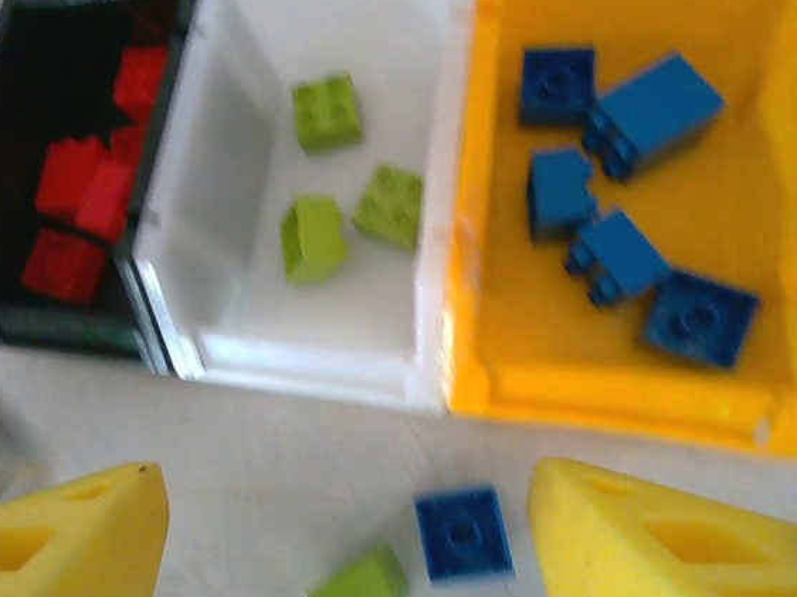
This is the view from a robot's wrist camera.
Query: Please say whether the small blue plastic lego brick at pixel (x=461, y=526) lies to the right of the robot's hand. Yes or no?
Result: Yes
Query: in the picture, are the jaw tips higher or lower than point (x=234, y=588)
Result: The jaw tips are higher in the picture.
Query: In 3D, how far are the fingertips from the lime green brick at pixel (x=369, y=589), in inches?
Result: Around 5.5 in, I'd say.
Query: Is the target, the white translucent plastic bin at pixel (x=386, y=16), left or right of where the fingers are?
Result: Hmm, right.
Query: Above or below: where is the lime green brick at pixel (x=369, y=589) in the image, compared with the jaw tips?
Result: The lime green brick at pixel (x=369, y=589) appears below the jaw tips in the image.
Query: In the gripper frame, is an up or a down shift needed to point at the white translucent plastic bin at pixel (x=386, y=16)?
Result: The gripper should go up.
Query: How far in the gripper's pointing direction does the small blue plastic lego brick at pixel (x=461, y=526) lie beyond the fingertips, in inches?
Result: Roughly 3.3 in.
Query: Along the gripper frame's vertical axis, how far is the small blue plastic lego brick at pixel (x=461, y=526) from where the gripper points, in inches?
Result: You'd move 4.3 in down.
